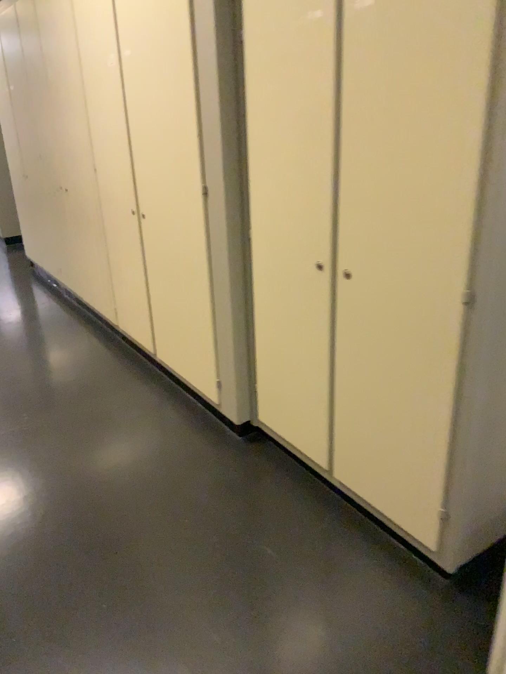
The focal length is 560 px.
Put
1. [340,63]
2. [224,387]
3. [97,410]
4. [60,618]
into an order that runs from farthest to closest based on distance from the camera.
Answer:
[97,410] > [224,387] > [60,618] > [340,63]

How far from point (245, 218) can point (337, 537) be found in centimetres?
123

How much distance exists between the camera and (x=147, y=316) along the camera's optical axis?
317 cm

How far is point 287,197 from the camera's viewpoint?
77.0 inches

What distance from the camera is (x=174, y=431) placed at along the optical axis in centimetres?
269

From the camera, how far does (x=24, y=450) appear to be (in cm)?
259

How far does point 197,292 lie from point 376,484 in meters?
1.15

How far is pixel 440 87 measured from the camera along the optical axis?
1.34 meters

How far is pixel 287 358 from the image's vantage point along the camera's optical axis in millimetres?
2203

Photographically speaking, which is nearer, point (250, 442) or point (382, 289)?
point (382, 289)

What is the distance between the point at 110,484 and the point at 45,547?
382 millimetres

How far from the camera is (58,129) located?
378cm

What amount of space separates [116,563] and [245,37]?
1857mm

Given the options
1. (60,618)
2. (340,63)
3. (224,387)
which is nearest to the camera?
(340,63)

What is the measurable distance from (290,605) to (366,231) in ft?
3.83

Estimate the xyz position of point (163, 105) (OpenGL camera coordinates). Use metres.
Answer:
(-0.38, 0.96, -2.39)

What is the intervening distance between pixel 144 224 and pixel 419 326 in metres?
1.75

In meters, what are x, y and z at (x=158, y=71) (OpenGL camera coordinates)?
(-0.40, 1.09, -2.37)

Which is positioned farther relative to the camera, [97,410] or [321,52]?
[97,410]

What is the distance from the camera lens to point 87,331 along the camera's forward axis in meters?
3.98

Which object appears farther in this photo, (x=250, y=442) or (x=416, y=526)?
(x=250, y=442)

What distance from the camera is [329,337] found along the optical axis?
1.94 meters

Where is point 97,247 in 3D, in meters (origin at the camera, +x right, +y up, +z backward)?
(-1.00, 0.53, -3.63)
